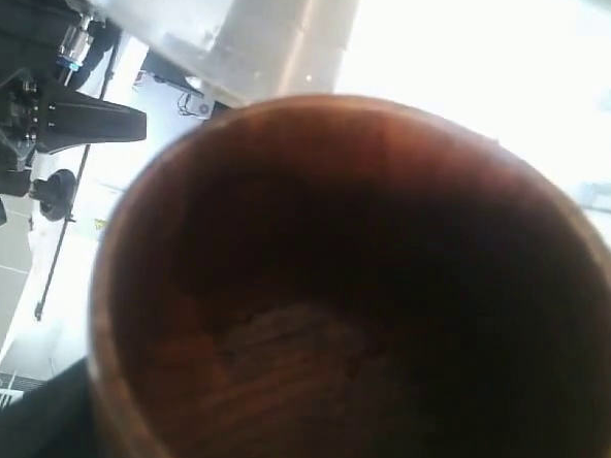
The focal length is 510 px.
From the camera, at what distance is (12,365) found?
2.88 meters

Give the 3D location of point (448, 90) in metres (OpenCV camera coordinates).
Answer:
(0.112, -0.109, 0.394)

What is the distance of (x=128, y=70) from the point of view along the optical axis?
245.3 cm

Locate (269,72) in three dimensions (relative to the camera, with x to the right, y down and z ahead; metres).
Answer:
(-0.018, -0.079, 0.255)

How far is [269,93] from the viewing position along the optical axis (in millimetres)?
252

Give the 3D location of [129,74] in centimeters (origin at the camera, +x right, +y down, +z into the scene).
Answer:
(-86.0, -75.6, 248.6)

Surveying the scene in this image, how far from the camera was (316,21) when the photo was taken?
261mm

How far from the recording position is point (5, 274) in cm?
238.9

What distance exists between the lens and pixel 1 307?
238.5cm

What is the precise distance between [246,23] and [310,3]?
3.4cm

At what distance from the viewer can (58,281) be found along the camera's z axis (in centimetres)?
295.7

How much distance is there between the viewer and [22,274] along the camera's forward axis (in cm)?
246.8

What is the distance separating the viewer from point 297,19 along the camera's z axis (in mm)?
257
